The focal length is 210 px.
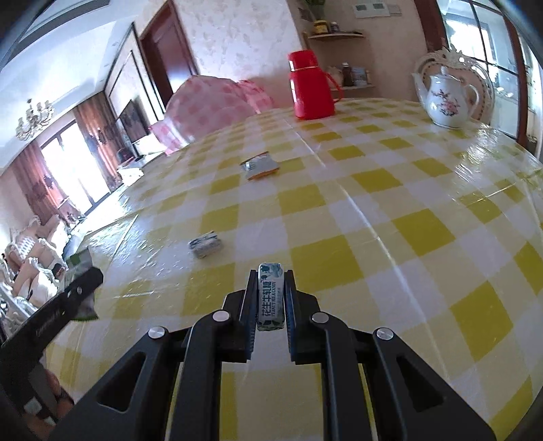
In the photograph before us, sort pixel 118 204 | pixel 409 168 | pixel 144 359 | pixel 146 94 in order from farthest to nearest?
pixel 146 94
pixel 118 204
pixel 409 168
pixel 144 359

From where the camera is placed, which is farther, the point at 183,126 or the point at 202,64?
the point at 202,64

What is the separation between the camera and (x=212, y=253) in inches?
9.03

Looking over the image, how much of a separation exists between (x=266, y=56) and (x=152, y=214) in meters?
1.257

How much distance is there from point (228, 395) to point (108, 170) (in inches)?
215.71

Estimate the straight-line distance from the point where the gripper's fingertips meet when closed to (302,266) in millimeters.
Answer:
62

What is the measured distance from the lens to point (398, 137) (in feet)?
1.163

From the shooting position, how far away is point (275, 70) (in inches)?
41.88

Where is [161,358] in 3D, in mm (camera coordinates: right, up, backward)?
(-37, -44, -52)

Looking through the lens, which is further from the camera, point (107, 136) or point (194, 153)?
point (107, 136)

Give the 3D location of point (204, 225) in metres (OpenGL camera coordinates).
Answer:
(-0.094, 0.000, -0.279)

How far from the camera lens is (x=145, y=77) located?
5.955ft

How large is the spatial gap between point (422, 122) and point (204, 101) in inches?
45.44

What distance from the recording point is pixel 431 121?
15.96 inches

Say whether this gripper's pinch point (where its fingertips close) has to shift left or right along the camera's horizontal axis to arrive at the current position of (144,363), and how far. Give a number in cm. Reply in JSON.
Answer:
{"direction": "left", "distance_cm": 4.3}

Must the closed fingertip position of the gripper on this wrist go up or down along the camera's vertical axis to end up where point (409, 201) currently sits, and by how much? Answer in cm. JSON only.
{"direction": "up", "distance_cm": 6.5}

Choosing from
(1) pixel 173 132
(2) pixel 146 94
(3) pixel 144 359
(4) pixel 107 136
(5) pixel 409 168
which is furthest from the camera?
(4) pixel 107 136

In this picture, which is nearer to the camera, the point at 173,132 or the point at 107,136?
the point at 173,132

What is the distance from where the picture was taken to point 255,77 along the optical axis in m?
1.176

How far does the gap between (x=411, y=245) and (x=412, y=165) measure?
17.6cm

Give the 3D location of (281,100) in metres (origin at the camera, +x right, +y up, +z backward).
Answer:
(0.056, 0.835, -1.220)

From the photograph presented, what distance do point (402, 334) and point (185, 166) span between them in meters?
0.597

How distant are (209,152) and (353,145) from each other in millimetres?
408

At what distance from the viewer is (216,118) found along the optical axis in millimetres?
1094

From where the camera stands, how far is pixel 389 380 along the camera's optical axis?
0.137 feet

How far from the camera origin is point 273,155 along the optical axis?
0.414 metres

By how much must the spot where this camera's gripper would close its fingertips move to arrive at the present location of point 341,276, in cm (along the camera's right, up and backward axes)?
(5.7, -0.6, -3.7)
